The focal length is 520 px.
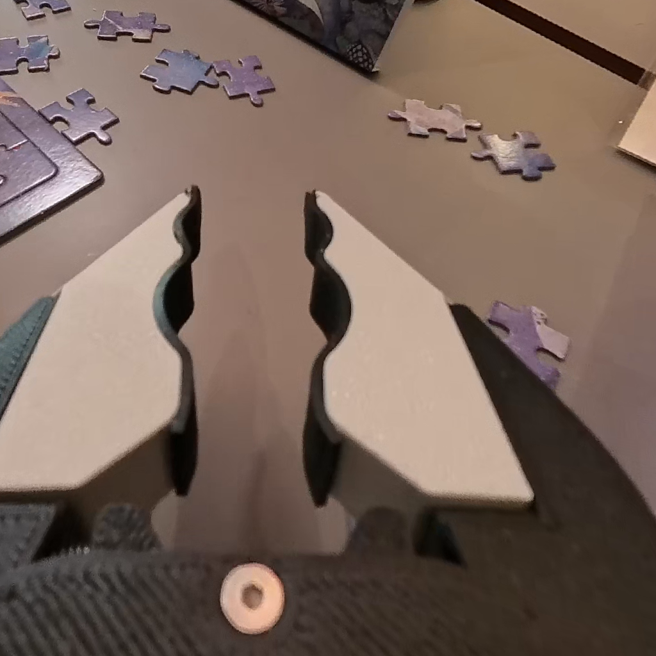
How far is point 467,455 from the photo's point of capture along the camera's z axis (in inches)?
2.94

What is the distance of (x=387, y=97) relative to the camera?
0.278 meters

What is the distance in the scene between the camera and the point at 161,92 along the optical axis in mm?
249

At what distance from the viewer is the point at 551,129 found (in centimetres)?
28.7

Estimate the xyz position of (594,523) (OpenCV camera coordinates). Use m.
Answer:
(0.030, 0.021, 0.070)

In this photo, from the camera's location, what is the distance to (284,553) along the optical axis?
0.563 feet

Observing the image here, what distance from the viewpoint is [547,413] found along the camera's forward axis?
0.082 m

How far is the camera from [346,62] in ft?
0.940

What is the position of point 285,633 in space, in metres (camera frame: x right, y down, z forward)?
(-0.005, 0.027, 0.053)

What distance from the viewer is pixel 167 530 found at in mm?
167

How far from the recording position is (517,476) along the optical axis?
0.073 m
